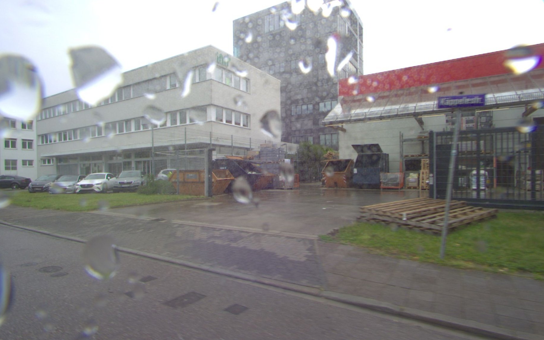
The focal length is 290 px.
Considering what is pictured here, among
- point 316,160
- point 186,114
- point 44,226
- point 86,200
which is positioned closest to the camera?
point 44,226

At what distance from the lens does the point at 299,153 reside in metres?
34.9

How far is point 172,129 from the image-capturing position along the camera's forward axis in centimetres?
2928

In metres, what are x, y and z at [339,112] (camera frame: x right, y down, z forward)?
(5.94, -4.87, 25.84)

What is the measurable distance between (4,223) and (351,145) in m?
22.6

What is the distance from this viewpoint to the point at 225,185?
17.4m

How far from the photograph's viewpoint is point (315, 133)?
64.4 meters

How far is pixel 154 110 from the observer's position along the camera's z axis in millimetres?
30729

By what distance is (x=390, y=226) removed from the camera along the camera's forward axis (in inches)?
269

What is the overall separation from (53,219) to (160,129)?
21.1 metres

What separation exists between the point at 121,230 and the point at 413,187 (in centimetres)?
1835

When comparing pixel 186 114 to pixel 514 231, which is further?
pixel 186 114

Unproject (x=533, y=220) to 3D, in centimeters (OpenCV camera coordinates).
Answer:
(655, 123, 745)

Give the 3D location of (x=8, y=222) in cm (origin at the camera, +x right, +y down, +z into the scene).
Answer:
(-897, 171, 979)

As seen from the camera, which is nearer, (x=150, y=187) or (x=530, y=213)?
(x=530, y=213)

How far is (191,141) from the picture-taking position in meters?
25.3

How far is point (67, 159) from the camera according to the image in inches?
1699

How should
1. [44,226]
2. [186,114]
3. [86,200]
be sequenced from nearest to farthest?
[44,226] → [86,200] → [186,114]

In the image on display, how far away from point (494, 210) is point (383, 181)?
10.7 meters

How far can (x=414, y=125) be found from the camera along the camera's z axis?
22.9 meters

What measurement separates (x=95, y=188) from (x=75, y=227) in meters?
12.3

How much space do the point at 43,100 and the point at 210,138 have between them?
3558 centimetres

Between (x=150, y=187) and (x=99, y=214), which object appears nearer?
(x=99, y=214)
